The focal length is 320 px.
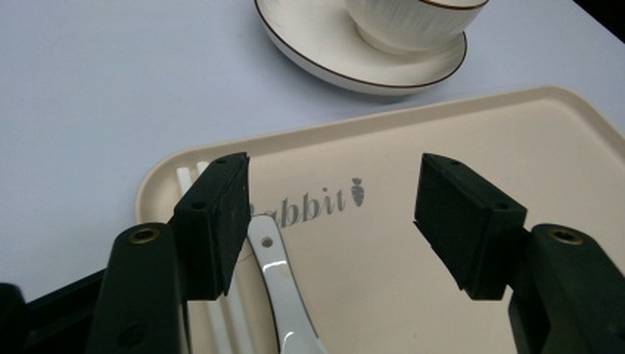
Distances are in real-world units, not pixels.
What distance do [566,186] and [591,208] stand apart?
0.023m

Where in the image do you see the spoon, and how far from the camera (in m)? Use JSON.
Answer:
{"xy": [285, 294], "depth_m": 0.156}

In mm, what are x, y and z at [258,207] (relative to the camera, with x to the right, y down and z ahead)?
(-30, 17, 181)

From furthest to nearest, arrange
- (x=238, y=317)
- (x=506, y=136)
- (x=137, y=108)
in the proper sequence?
(x=506, y=136) → (x=137, y=108) → (x=238, y=317)

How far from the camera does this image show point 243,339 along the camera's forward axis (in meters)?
0.145

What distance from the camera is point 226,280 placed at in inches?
3.09

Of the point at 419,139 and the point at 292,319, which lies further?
the point at 419,139

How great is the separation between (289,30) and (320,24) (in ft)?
0.107

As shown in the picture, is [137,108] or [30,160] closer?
[30,160]

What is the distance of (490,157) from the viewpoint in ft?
0.800

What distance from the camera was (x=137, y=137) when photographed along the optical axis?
0.641 feet

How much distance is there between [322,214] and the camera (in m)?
0.187

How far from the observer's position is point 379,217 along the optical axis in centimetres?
19.5

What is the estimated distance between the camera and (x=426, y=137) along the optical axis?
0.238m

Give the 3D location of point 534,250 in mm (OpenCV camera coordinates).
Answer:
(48, 16, 69)

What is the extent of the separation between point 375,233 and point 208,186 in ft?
0.418

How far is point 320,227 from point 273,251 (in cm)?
3.1

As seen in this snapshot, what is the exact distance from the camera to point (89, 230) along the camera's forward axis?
163mm
